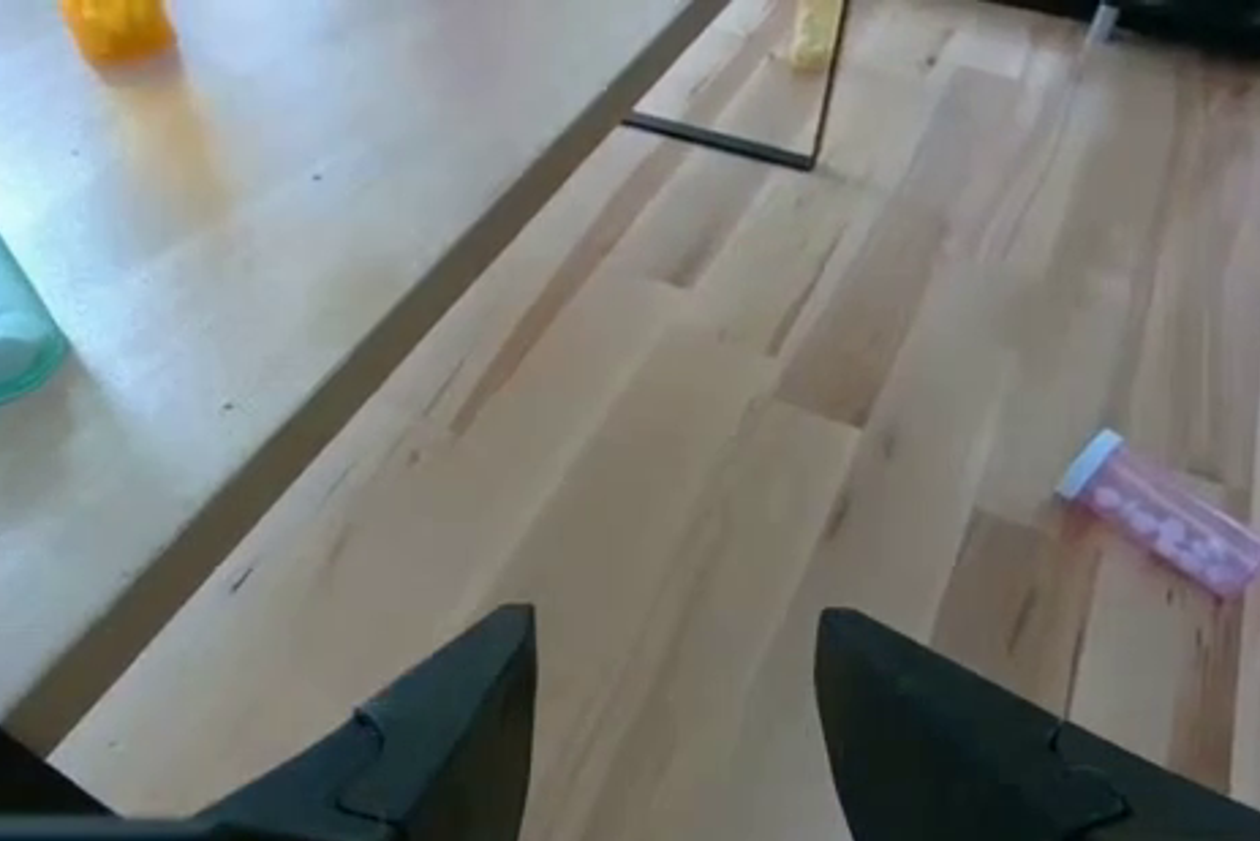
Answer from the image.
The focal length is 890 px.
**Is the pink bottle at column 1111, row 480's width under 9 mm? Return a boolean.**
False

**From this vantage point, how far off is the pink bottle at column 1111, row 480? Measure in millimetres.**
294

